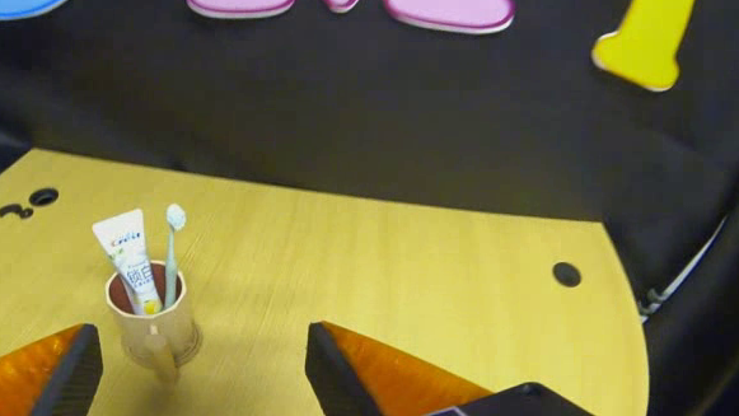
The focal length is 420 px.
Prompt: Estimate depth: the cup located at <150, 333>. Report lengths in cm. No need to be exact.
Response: About 31cm.

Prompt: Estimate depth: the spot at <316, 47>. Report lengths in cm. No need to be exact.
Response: About 40cm.

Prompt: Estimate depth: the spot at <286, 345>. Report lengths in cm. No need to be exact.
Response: About 43cm.

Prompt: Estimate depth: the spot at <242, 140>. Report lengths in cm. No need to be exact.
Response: About 50cm.

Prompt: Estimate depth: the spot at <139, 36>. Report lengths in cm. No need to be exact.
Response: About 37cm.

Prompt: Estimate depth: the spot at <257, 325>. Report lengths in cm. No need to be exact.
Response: About 44cm.

